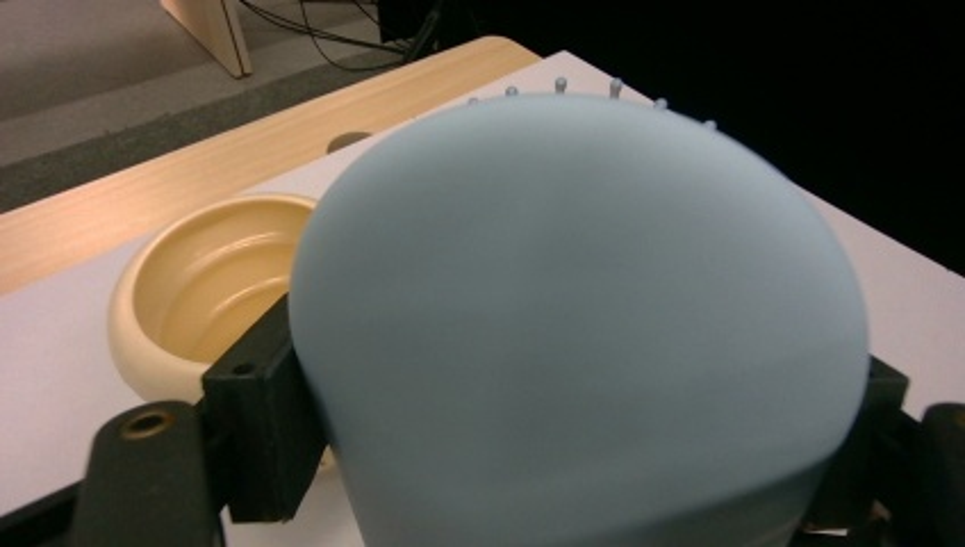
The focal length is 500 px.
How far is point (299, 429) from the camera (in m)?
0.076
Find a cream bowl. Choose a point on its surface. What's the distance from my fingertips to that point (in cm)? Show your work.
Where the fingertips would meet: at (524, 306), depth ≈ 11.4 cm
Cream bowl: at (203, 279), depth ≈ 21.5 cm
Ahead = object depth − fingertip depth = 21.5 − 11.4 = 10.1 cm
Right of the fingertips ≈ -13.2 cm
Down from the fingertips ≈ -0.5 cm
Distance = √(ahead² + right² + down²) = √(10.1² + (-13.2)² + (-0.5)²) = 16.6 cm
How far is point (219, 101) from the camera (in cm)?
146.5
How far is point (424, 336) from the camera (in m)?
0.065
